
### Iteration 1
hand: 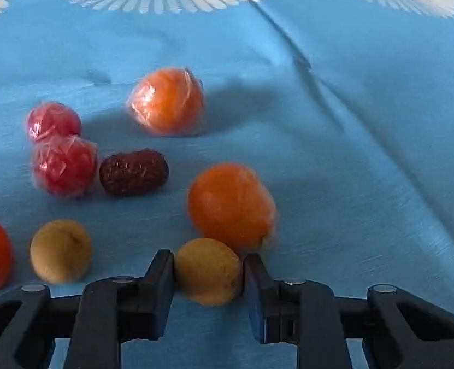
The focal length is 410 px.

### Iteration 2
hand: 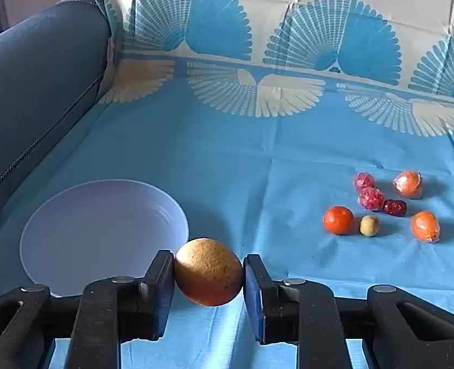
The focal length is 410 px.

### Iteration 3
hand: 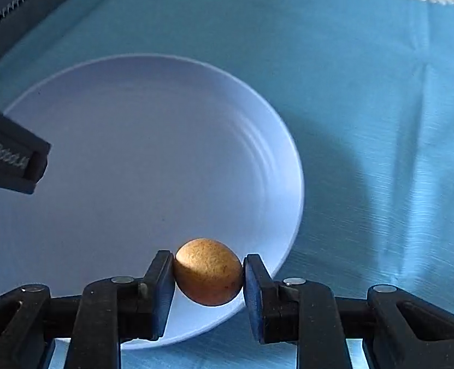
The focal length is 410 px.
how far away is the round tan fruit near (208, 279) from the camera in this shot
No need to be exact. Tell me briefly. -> 13 cm, roughly.
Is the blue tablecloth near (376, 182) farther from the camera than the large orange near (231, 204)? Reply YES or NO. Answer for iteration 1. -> YES
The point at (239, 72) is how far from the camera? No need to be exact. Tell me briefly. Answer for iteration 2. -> About 80 cm.
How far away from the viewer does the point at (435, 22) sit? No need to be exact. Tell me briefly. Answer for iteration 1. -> Its depth is about 40 cm.
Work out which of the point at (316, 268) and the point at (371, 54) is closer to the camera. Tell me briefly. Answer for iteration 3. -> the point at (316, 268)
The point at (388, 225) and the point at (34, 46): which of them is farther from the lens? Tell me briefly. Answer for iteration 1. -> the point at (34, 46)
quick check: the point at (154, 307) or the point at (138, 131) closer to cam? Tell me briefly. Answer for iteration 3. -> The point at (154, 307) is nearer the lens.
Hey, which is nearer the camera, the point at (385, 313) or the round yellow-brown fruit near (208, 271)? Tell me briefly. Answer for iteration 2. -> That's the point at (385, 313).
